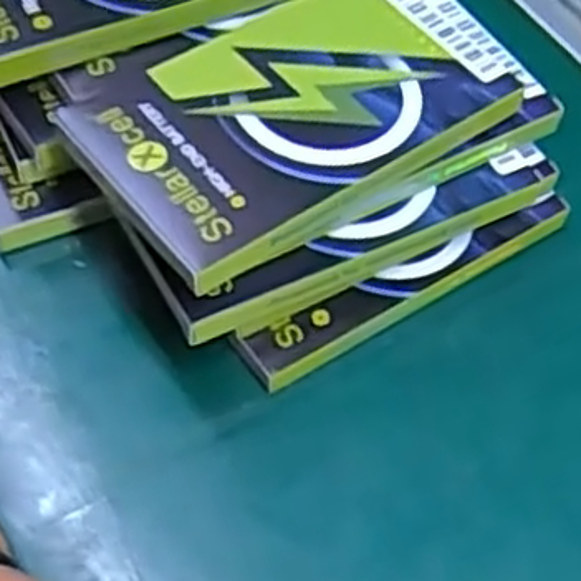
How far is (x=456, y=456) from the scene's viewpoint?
337mm

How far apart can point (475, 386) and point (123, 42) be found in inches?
6.53

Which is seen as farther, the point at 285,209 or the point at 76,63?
the point at 76,63

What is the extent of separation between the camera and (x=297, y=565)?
0.315 m

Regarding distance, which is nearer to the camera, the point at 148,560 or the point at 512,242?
the point at 148,560

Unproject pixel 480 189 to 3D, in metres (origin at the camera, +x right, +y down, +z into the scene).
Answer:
(0.066, -0.035, 0.362)

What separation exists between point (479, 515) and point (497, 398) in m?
0.044

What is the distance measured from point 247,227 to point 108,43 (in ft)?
0.299

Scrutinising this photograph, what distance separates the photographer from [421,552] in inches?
12.56

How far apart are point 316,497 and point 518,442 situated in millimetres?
71

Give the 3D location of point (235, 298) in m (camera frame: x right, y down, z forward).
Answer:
(-0.017, 0.003, 0.327)

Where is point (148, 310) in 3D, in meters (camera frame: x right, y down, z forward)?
(-0.050, 0.007, 0.371)

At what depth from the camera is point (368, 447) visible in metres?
0.337

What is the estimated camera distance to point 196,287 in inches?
12.05

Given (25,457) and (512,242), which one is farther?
(512,242)

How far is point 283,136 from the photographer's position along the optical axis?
0.334m

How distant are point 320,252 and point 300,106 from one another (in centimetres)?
4.7

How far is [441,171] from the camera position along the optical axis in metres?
0.351

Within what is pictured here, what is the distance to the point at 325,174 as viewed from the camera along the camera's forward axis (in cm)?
32.4

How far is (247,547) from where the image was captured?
0.318m

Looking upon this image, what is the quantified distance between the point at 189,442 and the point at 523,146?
0.156 m
